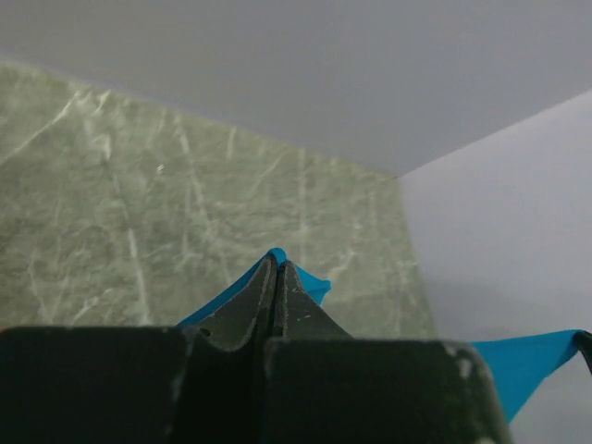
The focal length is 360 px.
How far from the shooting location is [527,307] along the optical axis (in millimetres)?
705

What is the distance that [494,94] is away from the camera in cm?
61.0

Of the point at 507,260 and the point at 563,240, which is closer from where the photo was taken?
the point at 563,240

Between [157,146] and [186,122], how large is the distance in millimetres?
64

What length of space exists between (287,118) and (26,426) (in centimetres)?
56.0

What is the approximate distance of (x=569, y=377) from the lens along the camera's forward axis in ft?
2.151

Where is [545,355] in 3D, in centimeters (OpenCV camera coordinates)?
(30.5, 16.0, 43.6)

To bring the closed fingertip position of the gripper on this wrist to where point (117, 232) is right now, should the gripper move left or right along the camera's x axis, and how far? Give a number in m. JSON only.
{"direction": "left", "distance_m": 0.176}

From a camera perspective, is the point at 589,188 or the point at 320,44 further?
the point at 589,188

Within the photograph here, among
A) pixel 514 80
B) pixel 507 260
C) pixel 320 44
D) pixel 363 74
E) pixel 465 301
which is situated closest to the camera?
pixel 320 44

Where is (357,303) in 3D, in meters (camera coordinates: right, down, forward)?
(0.107, 0.136, 0.619)

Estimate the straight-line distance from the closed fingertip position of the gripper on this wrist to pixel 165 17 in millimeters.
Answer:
315

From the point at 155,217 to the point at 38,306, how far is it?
14.2cm

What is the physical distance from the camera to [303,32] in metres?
0.399

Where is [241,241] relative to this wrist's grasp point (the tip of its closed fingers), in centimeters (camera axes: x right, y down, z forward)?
(-6.4, 0.6, 33.3)

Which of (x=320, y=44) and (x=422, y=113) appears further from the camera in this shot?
(x=422, y=113)

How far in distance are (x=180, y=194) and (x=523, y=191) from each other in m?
0.659

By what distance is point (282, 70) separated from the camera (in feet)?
1.484

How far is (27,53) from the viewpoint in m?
0.352

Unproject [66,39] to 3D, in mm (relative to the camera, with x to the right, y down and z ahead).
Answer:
(-221, -179, 347)

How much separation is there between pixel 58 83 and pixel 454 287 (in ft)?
2.604

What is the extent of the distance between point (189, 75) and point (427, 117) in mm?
424

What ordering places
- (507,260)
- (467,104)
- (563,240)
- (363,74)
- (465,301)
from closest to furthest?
(363,74) < (467,104) < (563,240) < (507,260) < (465,301)

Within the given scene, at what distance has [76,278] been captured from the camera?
32.9 centimetres

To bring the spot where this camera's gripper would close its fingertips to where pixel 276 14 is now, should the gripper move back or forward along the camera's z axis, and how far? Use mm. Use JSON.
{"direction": "forward", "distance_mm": 218}

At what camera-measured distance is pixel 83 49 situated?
0.362 metres

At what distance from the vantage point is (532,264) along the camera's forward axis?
27.67 inches
